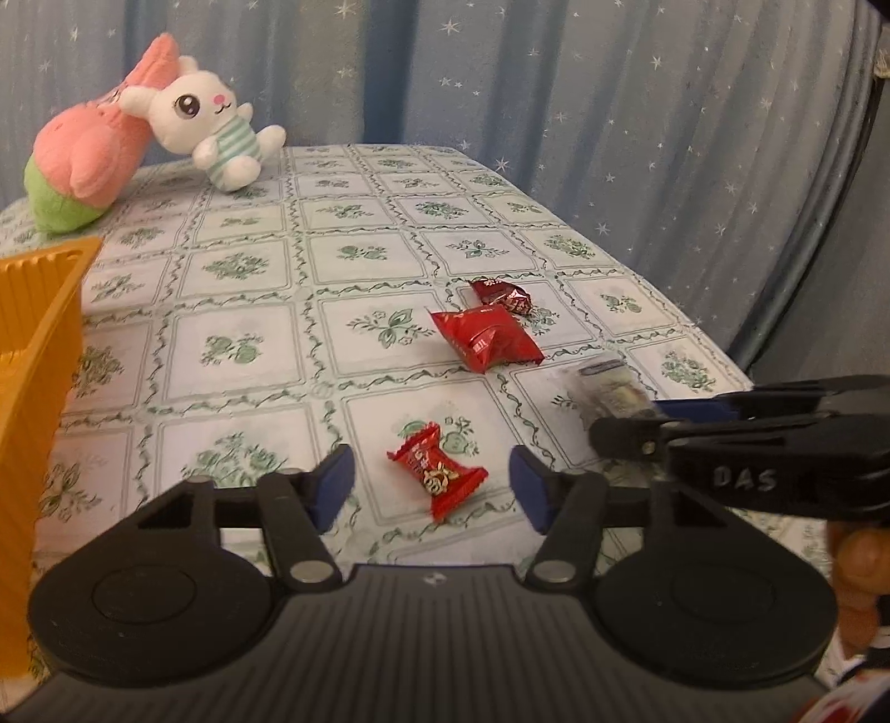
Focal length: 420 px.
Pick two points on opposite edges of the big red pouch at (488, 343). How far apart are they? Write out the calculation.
True size: about 3.7 cm
Edge pixels: (483, 305), (491, 366)
Size in the image = sqrt((491 - 483)^2 + (366 - 305)^2) = 62 px
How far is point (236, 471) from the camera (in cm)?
16.9
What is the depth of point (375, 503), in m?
0.170
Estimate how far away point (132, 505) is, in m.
0.143
